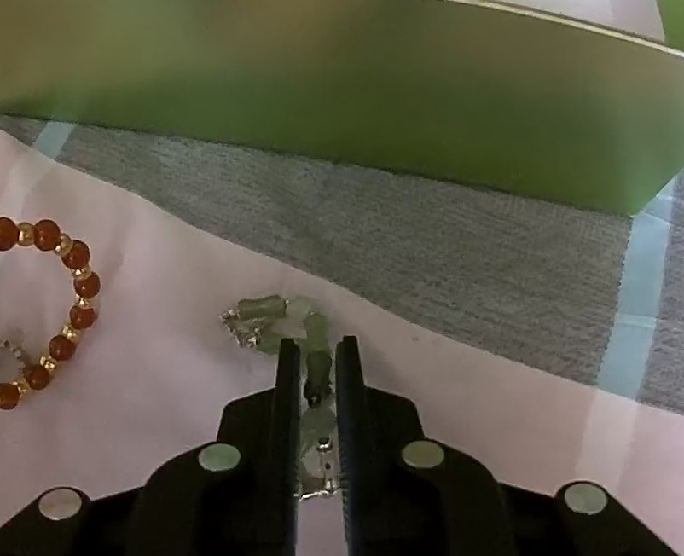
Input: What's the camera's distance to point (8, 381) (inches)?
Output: About 5.6 in.
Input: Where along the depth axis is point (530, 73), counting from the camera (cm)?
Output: About 10.4 cm.
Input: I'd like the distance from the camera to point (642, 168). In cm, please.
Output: About 12.5 cm.
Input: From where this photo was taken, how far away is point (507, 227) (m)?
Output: About 0.153 m.
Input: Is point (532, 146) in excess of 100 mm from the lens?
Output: Yes.
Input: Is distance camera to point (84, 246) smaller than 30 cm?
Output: Yes.
